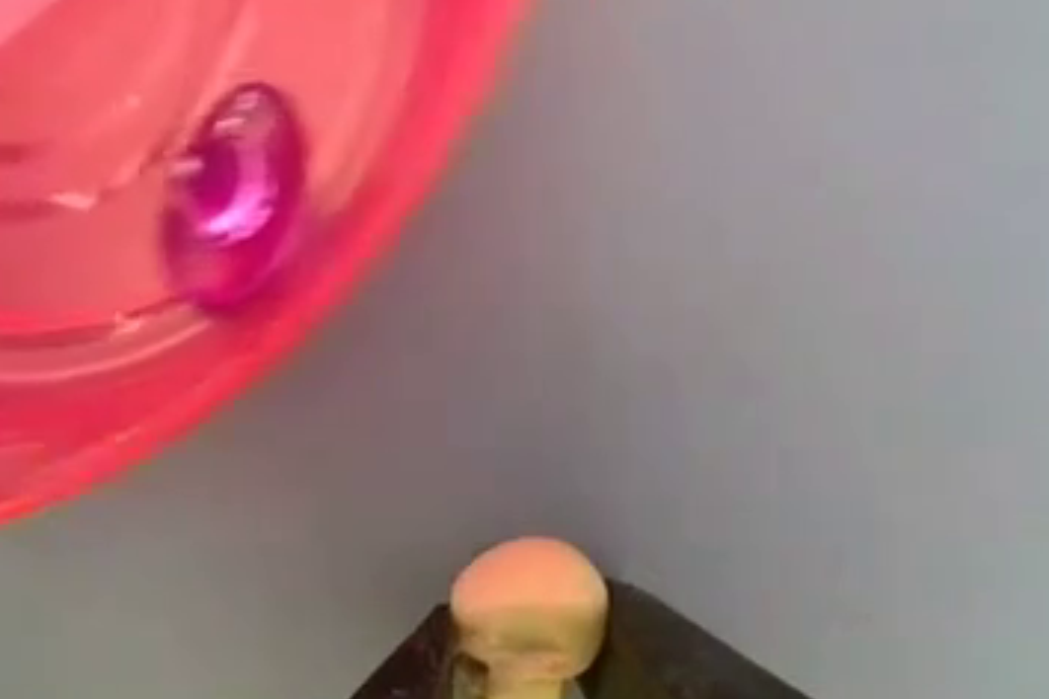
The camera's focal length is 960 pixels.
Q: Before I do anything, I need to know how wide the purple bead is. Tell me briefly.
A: Around 0.5 in, I'd say.
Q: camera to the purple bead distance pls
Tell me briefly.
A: About 4.0 in.
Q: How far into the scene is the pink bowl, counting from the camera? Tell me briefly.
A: It's roughly 4.0 in from the lens.
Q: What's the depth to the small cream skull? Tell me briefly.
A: The camera is 3.8 in from the small cream skull.
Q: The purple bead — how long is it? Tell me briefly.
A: It comes to about 0.9 in.
